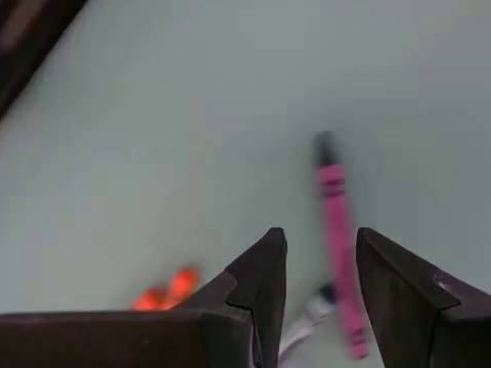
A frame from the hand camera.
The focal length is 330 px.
### How far does the hand need to go straight ahead to be even with the pink crayon at pixel x=335, y=256, in centimeters?
2.9 cm

### How far is the pink crayon at pixel x=335, y=256 laterally from where the fingertips are, in centimeters?
right by 0.9 cm

### Is it an upward or downward move in the gripper's image to point at the pink crayon at pixel x=335, y=256?
down

